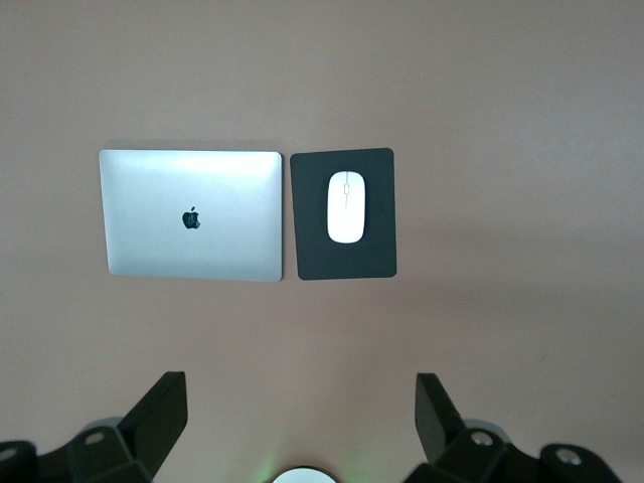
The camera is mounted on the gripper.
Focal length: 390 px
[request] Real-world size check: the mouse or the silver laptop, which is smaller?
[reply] The mouse
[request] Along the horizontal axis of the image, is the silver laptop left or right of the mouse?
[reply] Left
